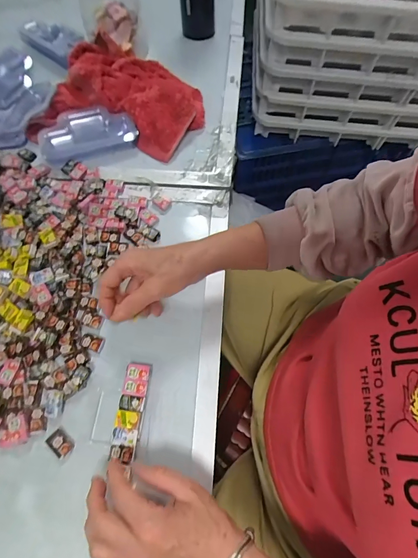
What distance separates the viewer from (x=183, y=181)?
49.4cm

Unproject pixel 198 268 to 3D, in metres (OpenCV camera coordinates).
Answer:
(-0.010, -0.010, 0.344)

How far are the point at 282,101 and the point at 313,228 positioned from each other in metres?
0.512

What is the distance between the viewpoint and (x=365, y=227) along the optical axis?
334mm

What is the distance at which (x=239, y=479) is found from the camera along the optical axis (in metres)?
0.432

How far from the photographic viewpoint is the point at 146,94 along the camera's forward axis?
1.666 feet

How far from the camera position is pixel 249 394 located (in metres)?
0.526

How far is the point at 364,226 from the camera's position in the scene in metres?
0.335

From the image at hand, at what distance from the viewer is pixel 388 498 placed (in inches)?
7.68

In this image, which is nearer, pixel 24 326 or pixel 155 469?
pixel 155 469

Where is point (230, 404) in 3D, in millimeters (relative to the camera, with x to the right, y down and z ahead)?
(33, 196, 524)

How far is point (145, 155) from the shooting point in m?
0.509

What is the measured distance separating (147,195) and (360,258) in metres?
0.298

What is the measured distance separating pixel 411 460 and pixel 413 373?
0.048m

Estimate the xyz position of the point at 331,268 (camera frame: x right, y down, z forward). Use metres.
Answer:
(0.134, -0.011, 0.365)

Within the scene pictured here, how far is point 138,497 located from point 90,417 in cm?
11.6

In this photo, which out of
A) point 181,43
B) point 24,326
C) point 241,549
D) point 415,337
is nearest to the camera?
point 415,337

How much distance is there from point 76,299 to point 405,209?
365 millimetres

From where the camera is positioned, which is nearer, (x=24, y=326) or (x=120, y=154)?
(x=24, y=326)

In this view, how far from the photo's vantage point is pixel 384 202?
0.316 m

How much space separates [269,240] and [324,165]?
0.652 m

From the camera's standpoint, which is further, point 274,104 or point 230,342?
point 274,104

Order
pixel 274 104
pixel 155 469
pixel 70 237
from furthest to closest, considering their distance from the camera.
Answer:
pixel 274 104 → pixel 70 237 → pixel 155 469
